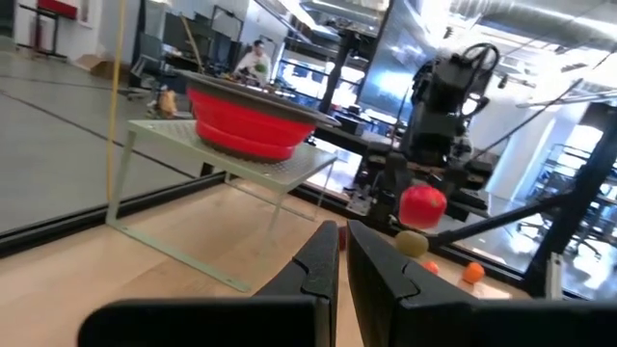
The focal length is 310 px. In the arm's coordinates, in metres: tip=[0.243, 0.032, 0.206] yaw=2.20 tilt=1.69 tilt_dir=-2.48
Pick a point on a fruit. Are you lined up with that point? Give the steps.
Fruit: at (421, 204)
Where the gripper would land if lowered straight down: below the image
Gap right in the image ≈ 0.151 m
Gap up in the image ≈ 0.282 m
Image right, in the arm's axes = (cos(yaw), sin(yaw)) = (cos(2.20), sin(2.20)) = (-0.589, 0.808)
Image up, in the arm's axes = (-sin(yaw), cos(yaw)) = (-0.808, -0.589)
Move = gap right × image right + gap up × image up = 0.151 × (-0.589, 0.808) + 0.282 × (-0.808, -0.589) = (-0.317, -0.044) m
Target = tip + move = (0.243, 0.032) + (-0.317, -0.044) = (-0.074, -0.012) m
Length of the move = √((-0.317)² + (-0.044)²) = 0.320 m
Lined up (within 0.02 m)? 0.320 ≥ 0.02, so no
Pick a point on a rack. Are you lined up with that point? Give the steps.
Rack: at (207, 159)
Where the gripper would land if lowered straight down: below the image
Gap right in the image ≈ -0.121 m
Gap up in the image ≈ 0.267 m
Image right, in the arm's axes = (cos(yaw), sin(yaw)) = (cos(2.20), sin(2.20)) = (-0.589, 0.808)
Image up, in the arm's axes = (-sin(yaw), cos(yaw)) = (-0.808, -0.589)
Move = gap right × image right + gap up × image up = -0.121 × (-0.589, 0.808) + 0.267 × (-0.808, -0.589) = (-0.144, -0.255) m
Target = tip + move = (0.243, 0.032) + (-0.144, -0.255) = (0.099, -0.223) m
Length of the move = √((-0.144)² + (-0.255)²) = 0.293 m
Lined up (within 0.02 m)? 0.293 ≥ 0.02, so no
